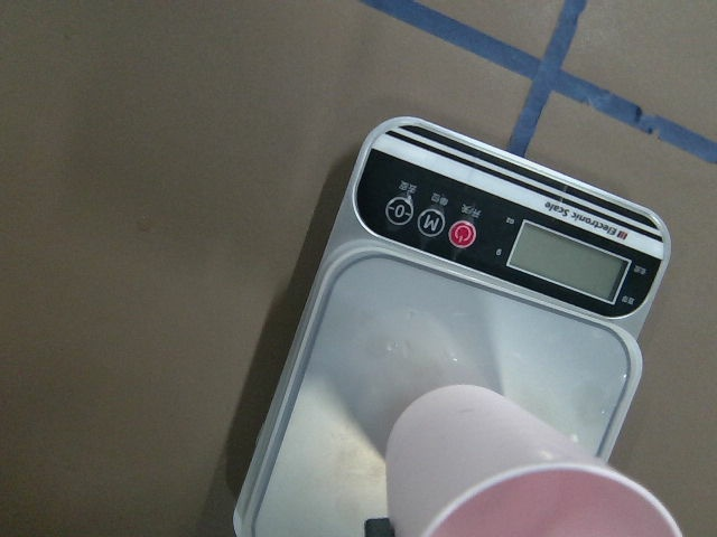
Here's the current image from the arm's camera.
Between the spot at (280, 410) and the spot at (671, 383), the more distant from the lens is the spot at (671, 383).
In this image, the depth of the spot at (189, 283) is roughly 23.6 cm.
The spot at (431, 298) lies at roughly 21.3 cm from the camera.
